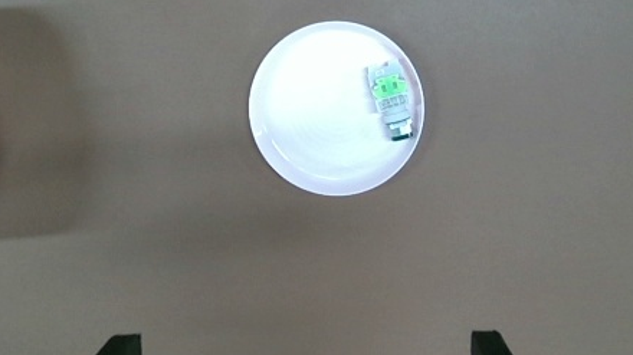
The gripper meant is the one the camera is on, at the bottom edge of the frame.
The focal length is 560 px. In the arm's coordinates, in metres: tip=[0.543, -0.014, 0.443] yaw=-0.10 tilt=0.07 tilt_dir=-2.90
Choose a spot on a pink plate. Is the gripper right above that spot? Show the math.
Pink plate: pixel (311, 117)
Going straight down, the gripper lands at: (358, 138)
Error right in the picture ≈ -0.050 m
Error up in the picture ≈ 0.023 m
Picture right, in the arm's axes = (cos(yaw), sin(yaw)) = (cos(-0.10), sin(-0.10)) = (0.995, -0.100)
Picture up, in the arm's axes = (-sin(yaw), cos(yaw)) = (0.100, 0.995)
Move = error right · picture right + error up · picture up = -0.050 · (0.995, -0.100) + 0.023 · (0.100, 0.995) = (-0.047, 0.028) m
Goal = tip + move = (0.543, -0.014) + (-0.047, 0.028) = (0.496, 0.014) m
Length of the move = √((-0.047)² + 0.028²) = 0.055 m
Lined up (within 0.02 m)? 0.055 ≥ 0.02, so no
